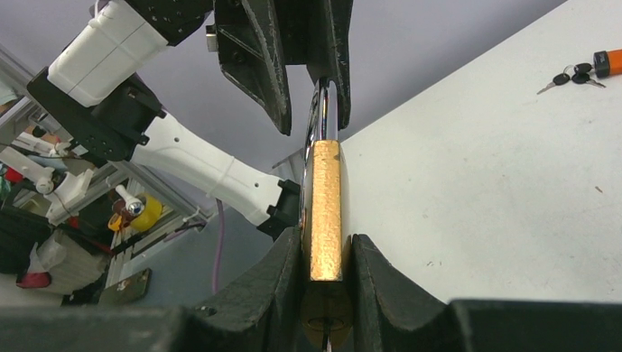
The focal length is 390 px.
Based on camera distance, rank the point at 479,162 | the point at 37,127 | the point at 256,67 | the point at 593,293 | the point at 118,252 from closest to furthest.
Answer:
the point at 256,67 → the point at 593,293 → the point at 479,162 → the point at 37,127 → the point at 118,252

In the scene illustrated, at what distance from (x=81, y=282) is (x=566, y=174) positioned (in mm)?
2762

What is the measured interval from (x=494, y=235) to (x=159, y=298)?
26.02 inches

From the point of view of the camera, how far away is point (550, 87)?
2.072 ft

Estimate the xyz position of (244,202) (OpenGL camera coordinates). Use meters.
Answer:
(-0.092, -0.038, -0.555)

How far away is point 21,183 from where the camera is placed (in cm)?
211.5

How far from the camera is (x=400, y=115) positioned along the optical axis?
0.794m

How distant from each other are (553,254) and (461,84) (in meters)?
0.401

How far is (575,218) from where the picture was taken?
473 millimetres

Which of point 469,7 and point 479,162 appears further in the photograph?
point 469,7

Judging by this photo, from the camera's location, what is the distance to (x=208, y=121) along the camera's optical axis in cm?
80.2

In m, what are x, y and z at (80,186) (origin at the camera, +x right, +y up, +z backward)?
(-0.747, -0.035, -1.314)

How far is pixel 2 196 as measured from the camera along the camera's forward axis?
2.202m

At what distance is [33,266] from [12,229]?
10.81 inches

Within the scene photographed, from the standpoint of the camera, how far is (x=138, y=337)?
0.034 meters

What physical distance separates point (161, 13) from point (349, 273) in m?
0.295

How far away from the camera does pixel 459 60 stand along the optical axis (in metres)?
0.828

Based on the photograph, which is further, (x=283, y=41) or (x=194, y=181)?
(x=194, y=181)

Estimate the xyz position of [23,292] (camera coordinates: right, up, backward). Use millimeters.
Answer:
(-1735, -709, -2431)

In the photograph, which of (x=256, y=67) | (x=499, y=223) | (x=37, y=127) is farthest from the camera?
(x=37, y=127)

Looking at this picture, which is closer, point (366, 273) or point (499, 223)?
point (366, 273)

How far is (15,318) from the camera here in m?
0.034

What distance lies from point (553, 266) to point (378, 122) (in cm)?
45.3
